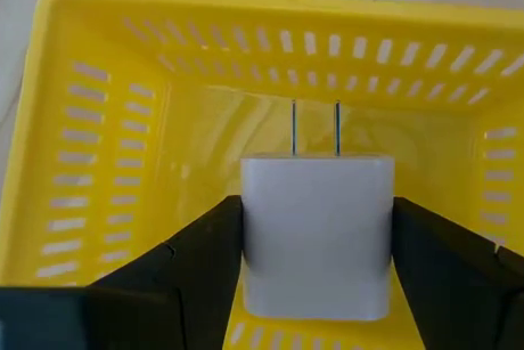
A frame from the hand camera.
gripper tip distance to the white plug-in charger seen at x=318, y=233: 0.4 inches.
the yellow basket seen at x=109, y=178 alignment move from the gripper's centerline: Left by 2.7 inches, up by 0.0 inches.
